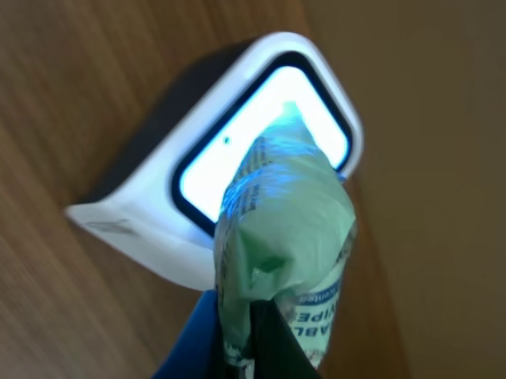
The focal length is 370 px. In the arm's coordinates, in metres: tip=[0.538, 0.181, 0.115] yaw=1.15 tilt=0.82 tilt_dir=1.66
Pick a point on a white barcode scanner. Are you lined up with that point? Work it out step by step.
White barcode scanner: at (147, 211)
Going straight down, the gripper lands at: (69, 228)
Offset right in the picture ~ 0.011 m
Offset up in the picture ~ 0.015 m
Picture right, in the arm's axes = (cos(yaw), sin(yaw)) = (cos(1.15), sin(1.15)) = (0.408, 0.913)
Picture up, in the arm's axes = (-sin(yaw), cos(yaw)) = (-0.913, 0.408)
Move = offset right * picture right + offset up * picture up = 0.011 * (0.408, 0.913) + 0.015 * (-0.913, 0.408) = (-0.009, 0.016) m
Target = tip + move = (0.538, 0.181) + (-0.009, 0.016) = (0.529, 0.197) m
Length of the move = sqrt((-0.009)**2 + 0.016**2) = 0.018 m
Lined up (within 0.02 m)? 0.018 < 0.02, so yes
